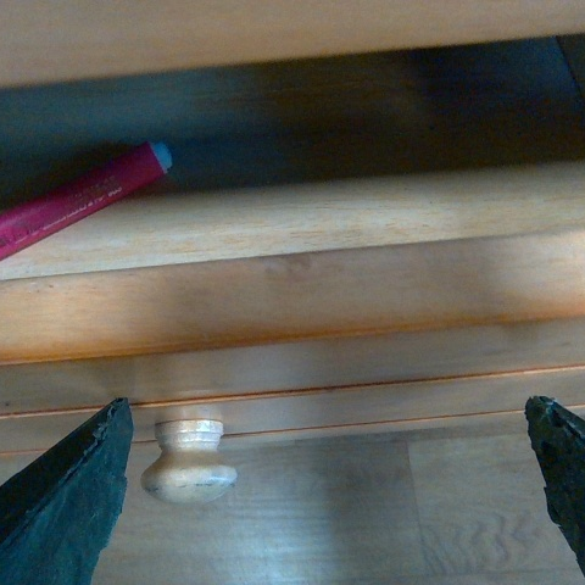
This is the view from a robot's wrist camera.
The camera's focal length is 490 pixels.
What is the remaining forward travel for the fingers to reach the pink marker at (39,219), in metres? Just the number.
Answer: 0.104
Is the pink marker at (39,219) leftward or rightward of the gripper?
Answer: left
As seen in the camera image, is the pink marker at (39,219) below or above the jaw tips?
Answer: Above.
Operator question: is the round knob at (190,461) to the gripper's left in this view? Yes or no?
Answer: Yes.
